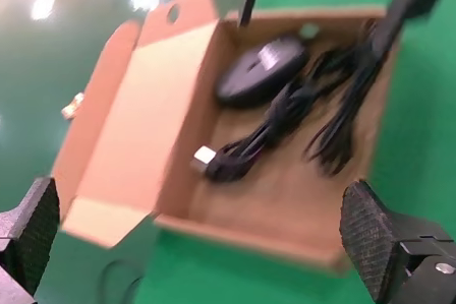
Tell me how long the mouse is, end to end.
Approximately 10.2 cm
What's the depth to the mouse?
Approximately 46.0 cm
